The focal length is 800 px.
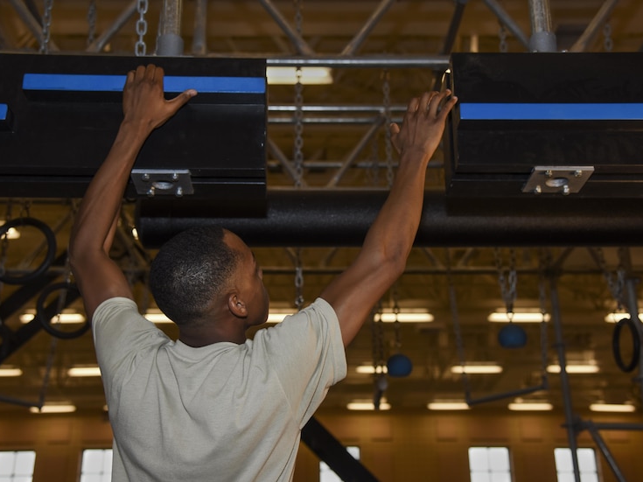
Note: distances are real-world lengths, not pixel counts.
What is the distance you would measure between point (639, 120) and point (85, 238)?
4.61 feet

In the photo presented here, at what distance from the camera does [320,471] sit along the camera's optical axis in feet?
53.0

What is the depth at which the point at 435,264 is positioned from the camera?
6.64 m

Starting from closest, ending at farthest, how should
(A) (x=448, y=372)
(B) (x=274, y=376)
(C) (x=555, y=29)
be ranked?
1. (B) (x=274, y=376)
2. (C) (x=555, y=29)
3. (A) (x=448, y=372)

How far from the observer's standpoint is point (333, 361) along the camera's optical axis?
1616 mm

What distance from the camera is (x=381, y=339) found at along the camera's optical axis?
6.92 m

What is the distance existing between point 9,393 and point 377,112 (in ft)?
39.6

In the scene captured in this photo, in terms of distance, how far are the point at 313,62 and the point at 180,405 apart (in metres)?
1.94

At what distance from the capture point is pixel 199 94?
2.09m

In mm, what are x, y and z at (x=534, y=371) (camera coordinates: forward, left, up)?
(14378, -3864, -2359)

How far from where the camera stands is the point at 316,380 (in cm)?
160

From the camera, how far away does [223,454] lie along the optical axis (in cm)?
151

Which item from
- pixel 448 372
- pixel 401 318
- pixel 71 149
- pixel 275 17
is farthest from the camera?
pixel 448 372

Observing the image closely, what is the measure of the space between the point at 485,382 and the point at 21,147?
538 inches

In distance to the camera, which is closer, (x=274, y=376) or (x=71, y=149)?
(x=274, y=376)

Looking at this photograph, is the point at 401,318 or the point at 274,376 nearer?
the point at 274,376

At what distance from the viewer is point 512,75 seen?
212 centimetres

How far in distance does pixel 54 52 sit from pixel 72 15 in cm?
186

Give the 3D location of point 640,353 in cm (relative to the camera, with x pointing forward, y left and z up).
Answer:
(537, -216, -76)

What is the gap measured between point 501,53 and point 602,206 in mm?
822

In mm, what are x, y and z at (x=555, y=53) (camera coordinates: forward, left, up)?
(2172, -639, 512)

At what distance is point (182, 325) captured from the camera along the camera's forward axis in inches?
65.3
